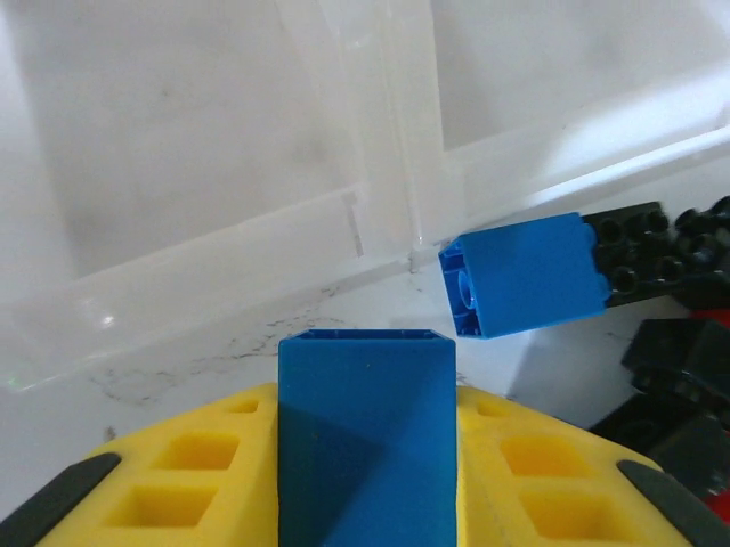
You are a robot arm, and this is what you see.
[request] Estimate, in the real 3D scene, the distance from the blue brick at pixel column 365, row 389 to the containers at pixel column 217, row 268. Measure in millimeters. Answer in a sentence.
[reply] Measured point to point, the blue brick at pixel column 365, row 389 and the containers at pixel column 217, row 268 are 99 mm apart.
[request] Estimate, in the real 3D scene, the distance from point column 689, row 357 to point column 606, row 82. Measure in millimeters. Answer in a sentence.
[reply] Measured point to point, point column 689, row 357 and point column 606, row 82 are 108 mm apart.
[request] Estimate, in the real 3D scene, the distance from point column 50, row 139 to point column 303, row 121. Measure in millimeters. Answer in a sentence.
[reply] Measured point to point, point column 50, row 139 and point column 303, row 121 are 93 mm apart.
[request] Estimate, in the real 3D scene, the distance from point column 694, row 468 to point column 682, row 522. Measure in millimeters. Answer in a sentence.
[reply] Measured point to point, point column 694, row 468 and point column 682, row 522 are 100 mm apart.
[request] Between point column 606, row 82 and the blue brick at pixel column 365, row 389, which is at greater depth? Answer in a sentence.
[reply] Between point column 606, row 82 and the blue brick at pixel column 365, row 389, the greater distance from the camera belongs to point column 606, row 82.
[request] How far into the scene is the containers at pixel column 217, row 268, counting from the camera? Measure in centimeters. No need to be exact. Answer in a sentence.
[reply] Along the camera's viewing axis, the containers at pixel column 217, row 268 is 16 cm out.
